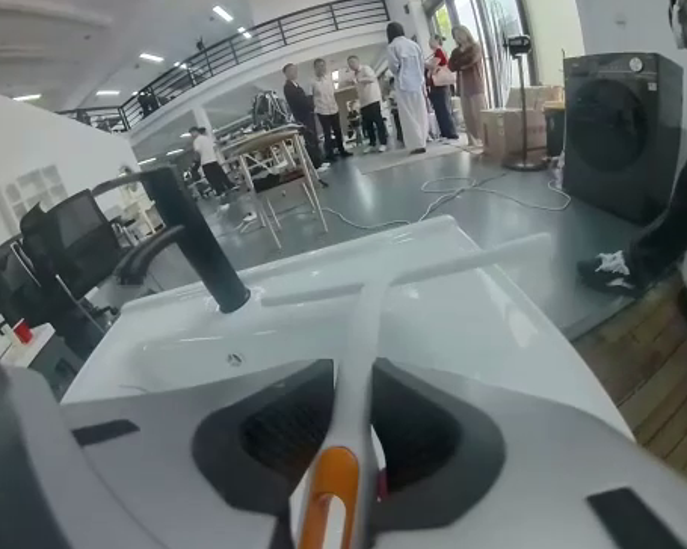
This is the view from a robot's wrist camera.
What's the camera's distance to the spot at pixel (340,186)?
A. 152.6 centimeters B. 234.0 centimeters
B
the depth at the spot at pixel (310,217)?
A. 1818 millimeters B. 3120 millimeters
A
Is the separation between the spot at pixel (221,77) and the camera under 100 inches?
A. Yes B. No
B
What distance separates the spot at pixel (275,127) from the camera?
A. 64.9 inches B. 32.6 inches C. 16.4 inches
A
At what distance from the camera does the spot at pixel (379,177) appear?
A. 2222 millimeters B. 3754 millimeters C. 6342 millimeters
A
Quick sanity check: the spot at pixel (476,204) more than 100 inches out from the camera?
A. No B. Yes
A
